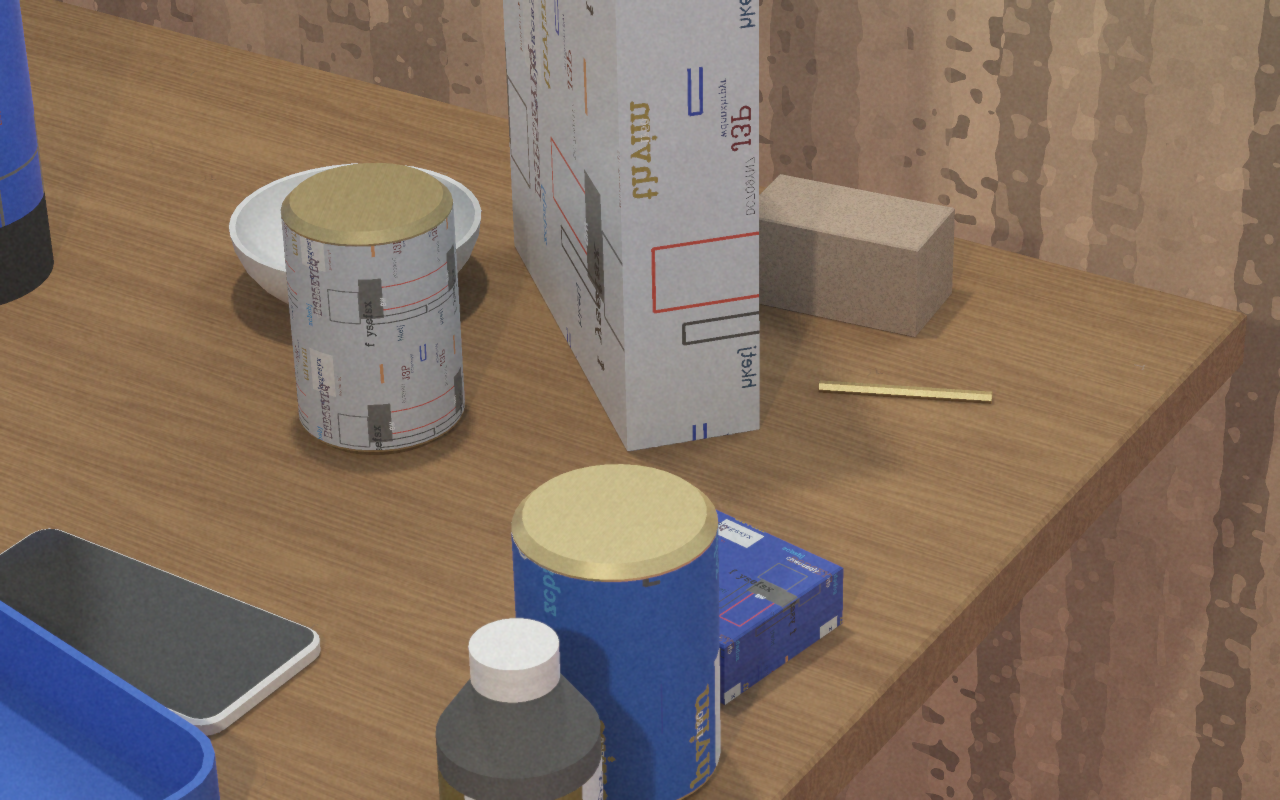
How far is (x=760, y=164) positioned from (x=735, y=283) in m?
0.455

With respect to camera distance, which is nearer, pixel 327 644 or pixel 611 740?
pixel 611 740

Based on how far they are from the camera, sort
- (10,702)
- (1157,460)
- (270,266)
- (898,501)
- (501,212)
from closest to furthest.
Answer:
1. (10,702)
2. (898,501)
3. (270,266)
4. (501,212)
5. (1157,460)

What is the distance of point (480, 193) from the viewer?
1.557 m

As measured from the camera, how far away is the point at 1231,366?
1434mm

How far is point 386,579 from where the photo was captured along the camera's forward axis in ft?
4.109

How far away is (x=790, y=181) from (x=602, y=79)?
20.9 centimetres

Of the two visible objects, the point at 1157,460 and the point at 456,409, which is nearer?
the point at 456,409

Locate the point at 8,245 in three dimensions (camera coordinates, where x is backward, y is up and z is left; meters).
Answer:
(-1.454, 0.074, 0.301)

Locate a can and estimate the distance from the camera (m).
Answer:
(374, 307), 1.296 m

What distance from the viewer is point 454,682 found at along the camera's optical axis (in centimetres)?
118.9

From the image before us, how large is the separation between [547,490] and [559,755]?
12.5 cm

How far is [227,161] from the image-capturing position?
1.595 m

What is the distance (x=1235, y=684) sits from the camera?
1730 mm

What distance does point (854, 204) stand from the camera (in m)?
1.435

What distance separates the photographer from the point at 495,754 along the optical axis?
3.309ft

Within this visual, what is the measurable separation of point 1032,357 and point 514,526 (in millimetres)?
390

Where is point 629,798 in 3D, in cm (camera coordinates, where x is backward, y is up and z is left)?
(-110.7, -14.5, 0.4)

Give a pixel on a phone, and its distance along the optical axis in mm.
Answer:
[155,627], 1212 mm
